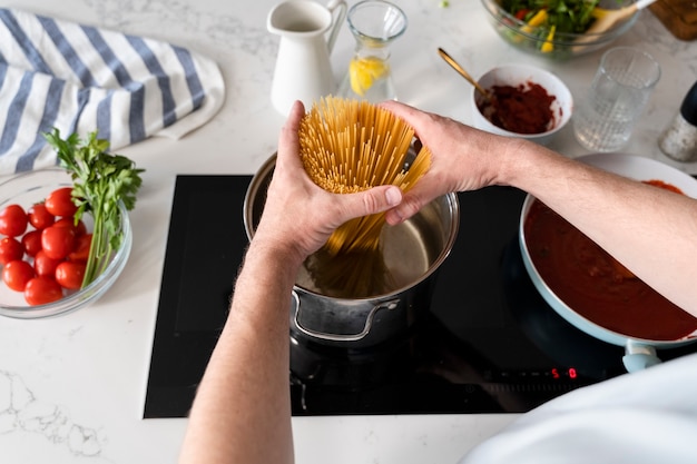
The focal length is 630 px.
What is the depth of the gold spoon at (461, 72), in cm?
98.2
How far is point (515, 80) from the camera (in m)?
1.000
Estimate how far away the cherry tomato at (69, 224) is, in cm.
86.5
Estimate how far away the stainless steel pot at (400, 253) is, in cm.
76.8
